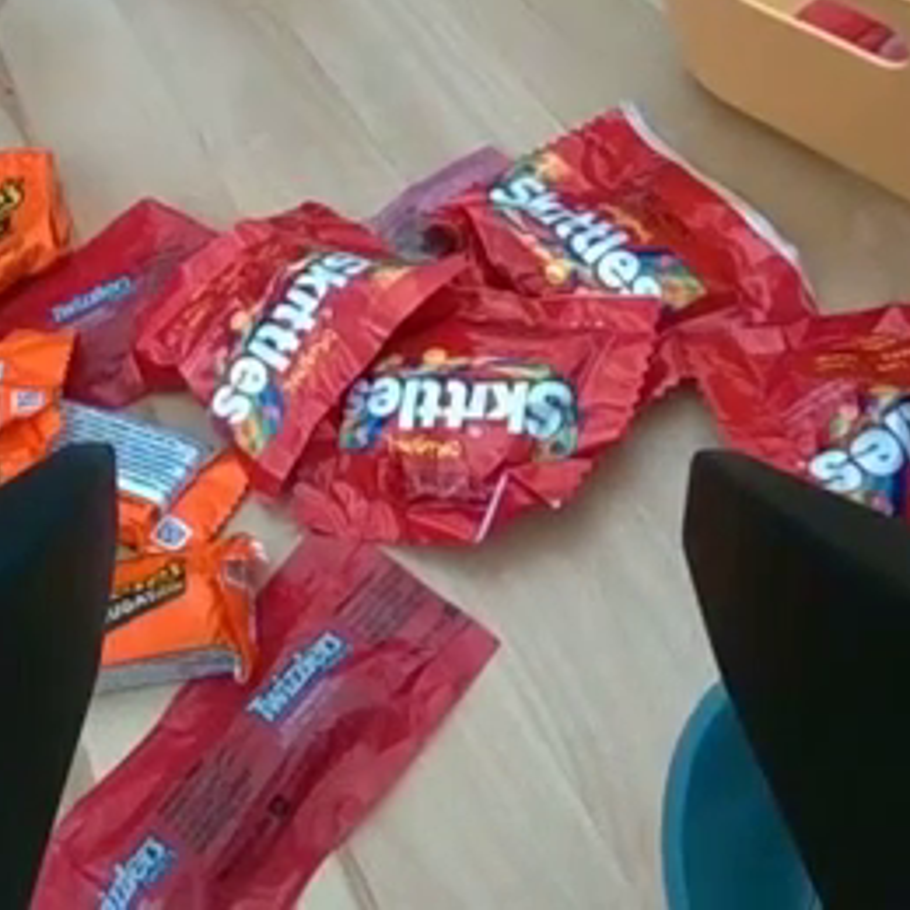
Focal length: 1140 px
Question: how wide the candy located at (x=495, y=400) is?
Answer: Roughly 66 millimetres.

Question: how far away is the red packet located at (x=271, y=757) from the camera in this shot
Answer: I'd estimate 245 millimetres.

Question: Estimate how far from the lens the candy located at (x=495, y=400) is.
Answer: I'd say 265 millimetres.

